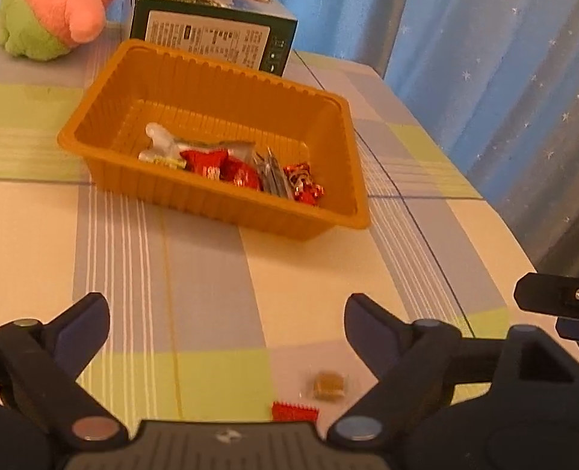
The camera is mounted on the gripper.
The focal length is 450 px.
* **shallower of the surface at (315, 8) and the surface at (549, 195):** the surface at (315, 8)
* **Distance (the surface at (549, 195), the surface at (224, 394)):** 45.8 inches
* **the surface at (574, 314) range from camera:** 7.3 inches
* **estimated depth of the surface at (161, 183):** 14.3 inches
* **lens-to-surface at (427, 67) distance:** 36.8 inches
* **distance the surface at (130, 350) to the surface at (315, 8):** 31.3 inches
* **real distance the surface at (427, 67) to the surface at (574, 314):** 34.4 inches
